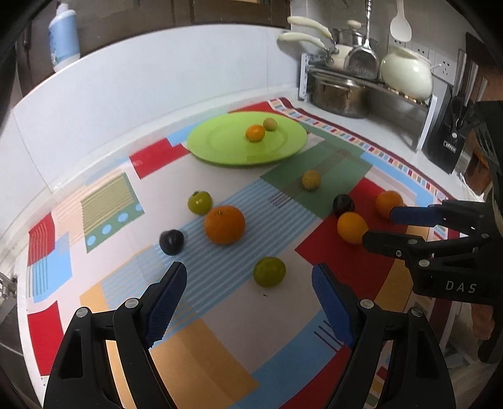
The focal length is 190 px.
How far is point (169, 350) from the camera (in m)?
0.13
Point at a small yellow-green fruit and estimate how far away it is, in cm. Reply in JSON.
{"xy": [270, 124], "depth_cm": 35.0}
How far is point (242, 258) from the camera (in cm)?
18.8
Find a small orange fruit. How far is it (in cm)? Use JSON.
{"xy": [254, 133], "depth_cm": 31.6}
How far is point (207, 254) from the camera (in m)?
0.19
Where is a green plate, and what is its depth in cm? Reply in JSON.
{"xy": [219, 147], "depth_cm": 32.1}
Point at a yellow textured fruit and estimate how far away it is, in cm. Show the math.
Location: (311, 180)
Edge pixels: (311, 169), (311, 191)
Span in the image = 191 − 169 = 22 px
Physical span ≈ 2.8 cm
Distance = focal length × physical span ÷ span in the image = 190 × 2.8 ÷ 22 = 24.2 cm
